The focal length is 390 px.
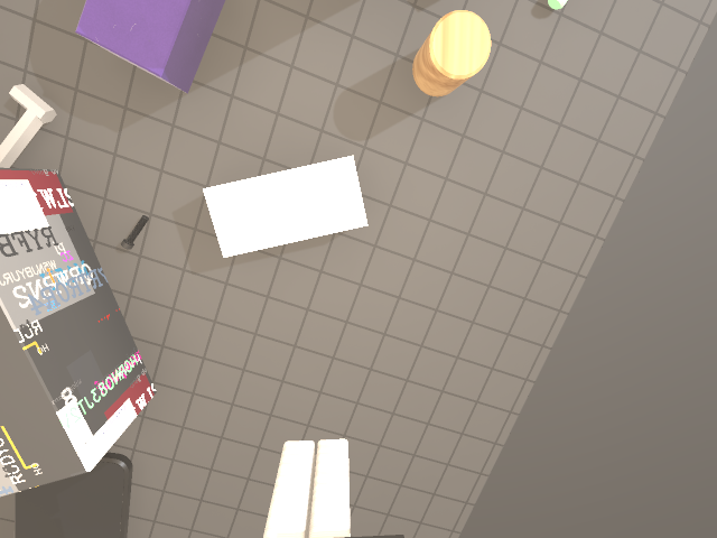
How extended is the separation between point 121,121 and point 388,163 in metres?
0.149

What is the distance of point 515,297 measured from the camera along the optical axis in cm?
25.0

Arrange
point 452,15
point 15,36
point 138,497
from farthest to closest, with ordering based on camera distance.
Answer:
point 138,497 → point 15,36 → point 452,15

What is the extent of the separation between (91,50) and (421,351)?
25.3 cm

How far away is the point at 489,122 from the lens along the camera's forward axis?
22.5cm

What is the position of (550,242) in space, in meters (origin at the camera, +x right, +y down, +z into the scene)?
(0.120, -0.016, 0.243)

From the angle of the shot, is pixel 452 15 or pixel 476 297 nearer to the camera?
pixel 452 15

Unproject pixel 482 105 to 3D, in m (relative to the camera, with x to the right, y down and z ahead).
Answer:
(0.071, -0.093, 0.223)

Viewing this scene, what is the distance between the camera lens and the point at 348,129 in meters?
0.221

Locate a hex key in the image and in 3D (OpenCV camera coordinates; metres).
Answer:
[25,124], at (-0.174, -0.075, 0.203)

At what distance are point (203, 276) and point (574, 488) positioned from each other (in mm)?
1186

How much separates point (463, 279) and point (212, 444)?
19.8 centimetres

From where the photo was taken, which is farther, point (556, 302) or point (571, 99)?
point (556, 302)

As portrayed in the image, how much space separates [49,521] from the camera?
10.08 inches

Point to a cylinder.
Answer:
[452,53]

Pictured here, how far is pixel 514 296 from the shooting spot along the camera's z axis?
250 millimetres

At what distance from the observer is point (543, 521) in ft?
3.440

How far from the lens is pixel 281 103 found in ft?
0.708

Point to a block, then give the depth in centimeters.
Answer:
(286, 206), 20.7 centimeters

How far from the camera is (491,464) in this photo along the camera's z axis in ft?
0.910

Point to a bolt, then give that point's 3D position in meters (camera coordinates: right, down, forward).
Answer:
[134,233], at (-0.128, -0.020, 0.222)

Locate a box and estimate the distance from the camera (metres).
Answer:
(57, 340), 0.183 metres
